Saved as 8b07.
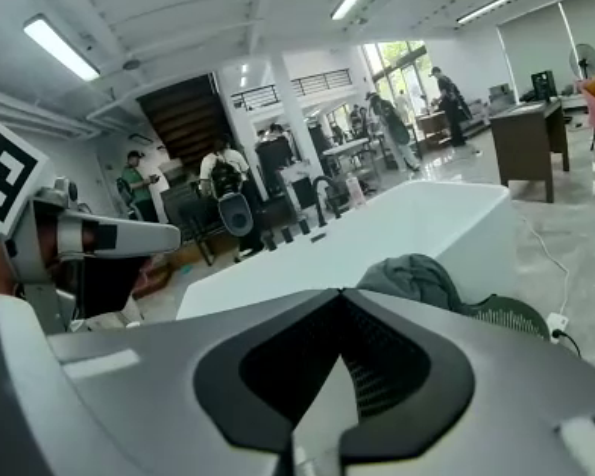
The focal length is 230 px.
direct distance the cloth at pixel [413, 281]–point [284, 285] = 0.8 m
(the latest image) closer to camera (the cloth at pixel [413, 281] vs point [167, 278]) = The cloth at pixel [413, 281]
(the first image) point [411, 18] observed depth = 2.8 m
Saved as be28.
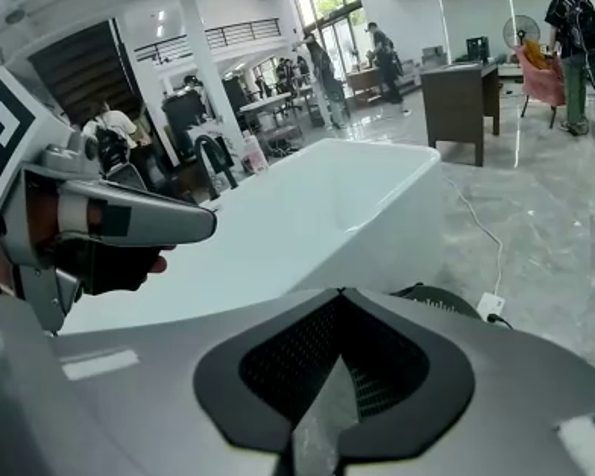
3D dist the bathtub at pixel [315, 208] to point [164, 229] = 1.1 m
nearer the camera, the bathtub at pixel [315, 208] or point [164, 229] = Point [164, 229]
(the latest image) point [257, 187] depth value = 1.0 m
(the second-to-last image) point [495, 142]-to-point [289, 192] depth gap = 1.8 m
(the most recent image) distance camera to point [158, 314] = 1.0 m
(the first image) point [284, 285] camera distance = 1.2 m
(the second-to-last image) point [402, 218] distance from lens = 1.3 m
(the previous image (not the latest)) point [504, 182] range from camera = 1.4 m
